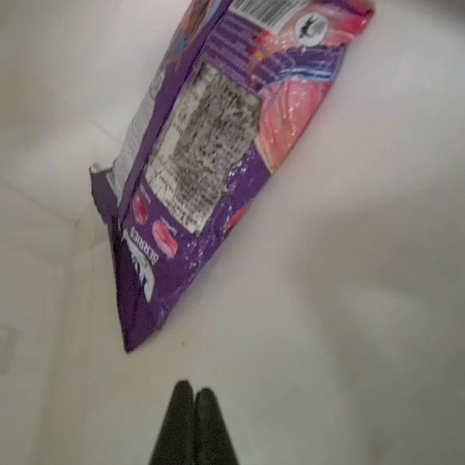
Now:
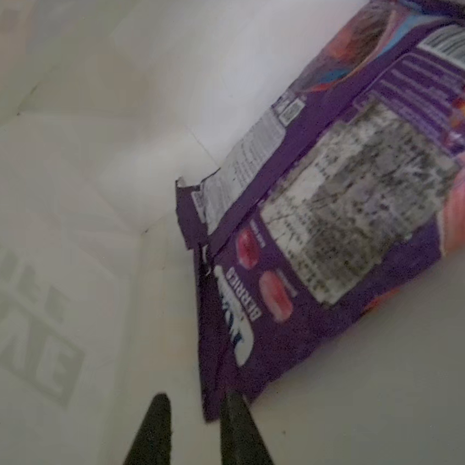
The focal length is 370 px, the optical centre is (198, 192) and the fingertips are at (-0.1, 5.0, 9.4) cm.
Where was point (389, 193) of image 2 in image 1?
[220, 134]
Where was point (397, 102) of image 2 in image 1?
[217, 59]
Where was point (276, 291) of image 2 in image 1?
[164, 234]
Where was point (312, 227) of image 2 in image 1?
[177, 176]
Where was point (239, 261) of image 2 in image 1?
[136, 220]
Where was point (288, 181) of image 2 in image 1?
[159, 143]
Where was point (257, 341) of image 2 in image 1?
[157, 279]
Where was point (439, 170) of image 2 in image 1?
[248, 106]
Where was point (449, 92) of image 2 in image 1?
[246, 43]
